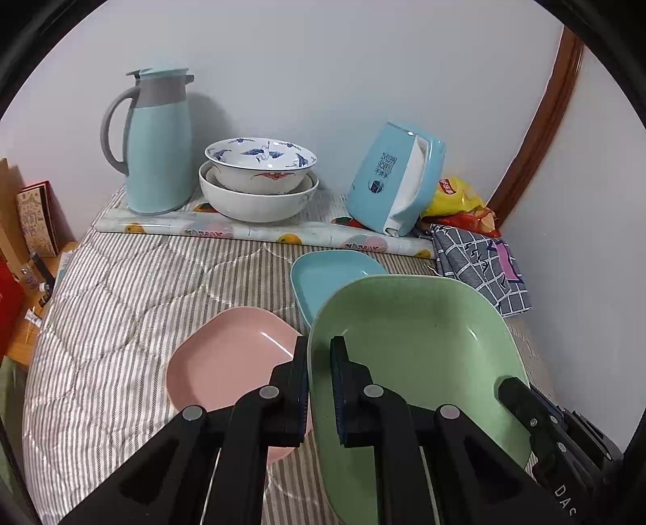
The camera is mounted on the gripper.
What depth would a depth sensor at the camera report for the green plate @ (419, 354), in cm? A rough figure will do. Digits only. -> 14
Give me the range from the camera to the spot at (398, 102). I need it in cm. A rough figure will do. Digits only. -> 39
Tell me if the spot at (201, 396) is beyond 10 centimeters from the camera. -> yes
How far back from the lens is the spot at (252, 146), in cm? A rough figure will do. Digits only. -> 40
The rolled patterned mat @ (258, 232) and the spot at (361, 137): which one is nearer to the camera? -> rolled patterned mat @ (258, 232)
Depth to the spot at (181, 206), please. I need it in cm. A rough figure will do. Digits only. -> 37
When you look at this photo, can you tell me which of the two, the spot at (177, 165) or the spot at (122, 185), is positioned farther away from the camera that took it? -> spot at (122, 185)
